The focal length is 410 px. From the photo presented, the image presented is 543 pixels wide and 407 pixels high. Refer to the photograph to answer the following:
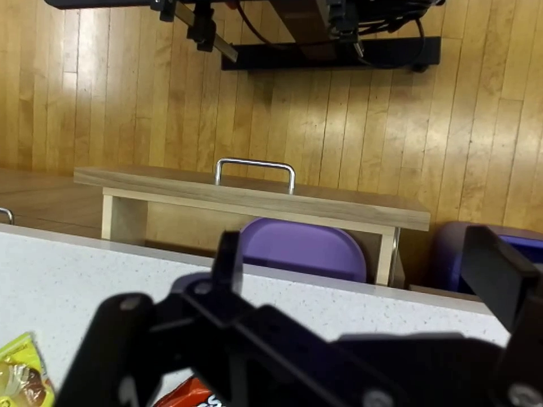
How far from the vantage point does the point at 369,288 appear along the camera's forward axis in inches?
16.91

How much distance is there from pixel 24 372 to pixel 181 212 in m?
0.271

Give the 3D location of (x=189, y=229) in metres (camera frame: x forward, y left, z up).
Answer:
(0.609, 0.121, -0.038)

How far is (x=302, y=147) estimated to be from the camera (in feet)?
4.418

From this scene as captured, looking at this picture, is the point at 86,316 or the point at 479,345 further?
the point at 86,316

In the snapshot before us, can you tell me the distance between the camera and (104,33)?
4.758 ft

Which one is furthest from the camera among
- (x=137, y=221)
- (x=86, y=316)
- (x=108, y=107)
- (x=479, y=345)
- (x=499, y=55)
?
(x=108, y=107)

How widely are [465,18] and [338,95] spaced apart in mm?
416

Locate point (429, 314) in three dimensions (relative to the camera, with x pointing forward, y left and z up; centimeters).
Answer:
(39.8, -15.2, -10.7)

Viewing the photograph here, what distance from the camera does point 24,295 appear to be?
1.595 feet

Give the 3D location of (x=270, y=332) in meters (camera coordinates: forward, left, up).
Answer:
(0.091, 0.000, -0.028)

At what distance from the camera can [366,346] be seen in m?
0.095

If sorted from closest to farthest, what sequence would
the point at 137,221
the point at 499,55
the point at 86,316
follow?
1. the point at 86,316
2. the point at 137,221
3. the point at 499,55

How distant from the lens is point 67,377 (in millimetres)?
86

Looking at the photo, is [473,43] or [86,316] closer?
[86,316]

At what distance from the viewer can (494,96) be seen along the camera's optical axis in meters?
1.202

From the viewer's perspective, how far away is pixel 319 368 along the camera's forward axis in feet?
0.257

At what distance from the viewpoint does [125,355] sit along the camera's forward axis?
0.297ft

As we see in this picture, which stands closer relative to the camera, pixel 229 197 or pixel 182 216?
pixel 229 197

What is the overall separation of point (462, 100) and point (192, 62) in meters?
0.861

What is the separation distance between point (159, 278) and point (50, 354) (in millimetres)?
170

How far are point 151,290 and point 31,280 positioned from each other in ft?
0.487

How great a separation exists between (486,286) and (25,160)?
5.771ft
